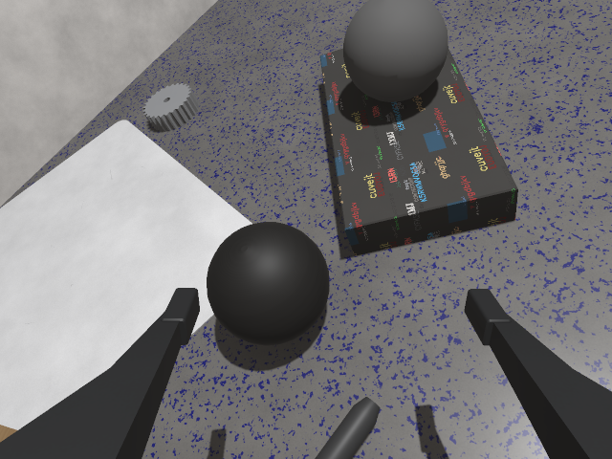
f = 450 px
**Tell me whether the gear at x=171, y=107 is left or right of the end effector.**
To bring the tool in line with the gear at x=171, y=107, nudge it left.

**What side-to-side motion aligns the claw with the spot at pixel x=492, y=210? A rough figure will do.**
The lateral offset of the spot at pixel x=492, y=210 from the gripper fingertips is 10 cm to the right.

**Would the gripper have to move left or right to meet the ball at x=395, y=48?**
With the gripper as reference, the ball at x=395, y=48 sits to the right.

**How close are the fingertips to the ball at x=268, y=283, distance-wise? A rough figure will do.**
Measured at the fingertips, my distance to the ball at x=268, y=283 is 7 cm.

